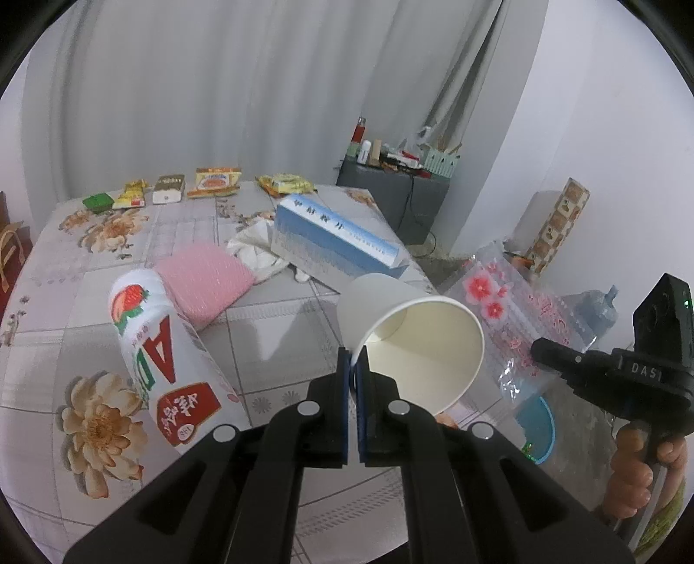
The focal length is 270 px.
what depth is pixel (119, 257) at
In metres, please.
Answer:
Depth: 0.248 m.
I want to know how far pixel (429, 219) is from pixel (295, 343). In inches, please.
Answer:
Looks like 49.7 in.
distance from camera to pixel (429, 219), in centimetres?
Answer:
Roughly 132.3 cm.
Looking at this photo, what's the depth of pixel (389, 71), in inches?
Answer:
The camera is 35.7 in from pixel (389, 71).
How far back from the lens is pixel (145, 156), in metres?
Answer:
0.689 m, roughly.
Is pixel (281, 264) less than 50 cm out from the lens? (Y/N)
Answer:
Y.
